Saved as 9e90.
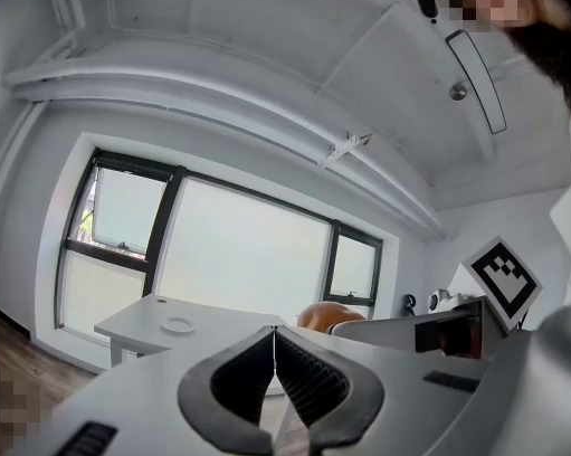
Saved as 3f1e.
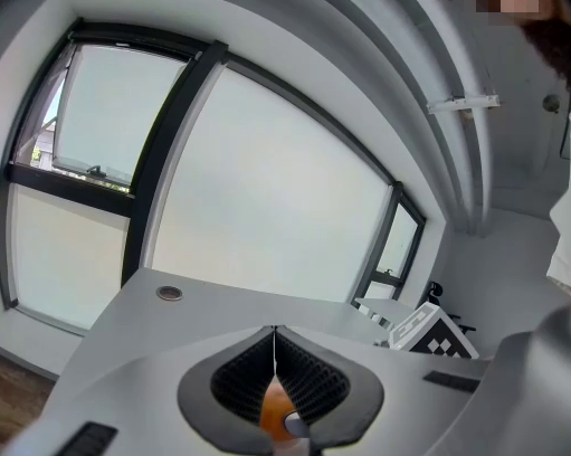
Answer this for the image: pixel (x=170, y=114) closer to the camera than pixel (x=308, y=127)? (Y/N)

Y.

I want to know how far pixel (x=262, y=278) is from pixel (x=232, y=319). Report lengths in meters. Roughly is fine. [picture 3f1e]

0.6 meters or so.

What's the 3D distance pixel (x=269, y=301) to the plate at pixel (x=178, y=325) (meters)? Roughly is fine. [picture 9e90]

My estimate is 1.0 meters.

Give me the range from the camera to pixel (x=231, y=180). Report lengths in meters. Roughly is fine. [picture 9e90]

It's 1.4 meters away.

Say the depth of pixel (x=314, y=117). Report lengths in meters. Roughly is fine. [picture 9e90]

0.9 meters from the camera.

